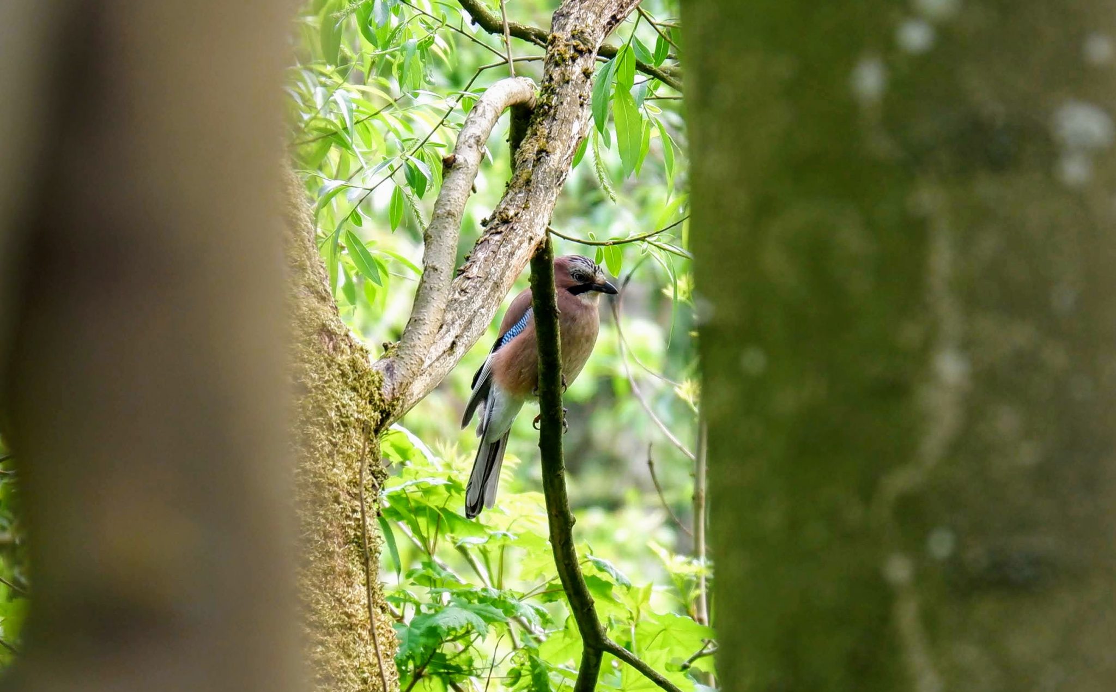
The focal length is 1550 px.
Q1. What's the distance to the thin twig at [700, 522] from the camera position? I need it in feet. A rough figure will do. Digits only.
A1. 6

